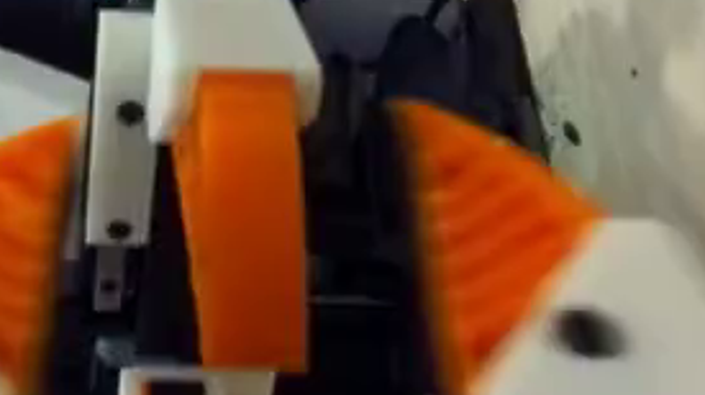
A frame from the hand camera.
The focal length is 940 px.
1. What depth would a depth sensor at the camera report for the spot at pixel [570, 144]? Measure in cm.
41.5 centimeters
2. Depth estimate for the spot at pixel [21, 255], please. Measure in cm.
15.9 centimeters
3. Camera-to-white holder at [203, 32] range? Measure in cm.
20.9 centimeters
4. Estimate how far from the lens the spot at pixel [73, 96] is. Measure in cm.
28.4 centimeters
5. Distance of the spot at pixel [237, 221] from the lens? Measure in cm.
18.0 centimeters
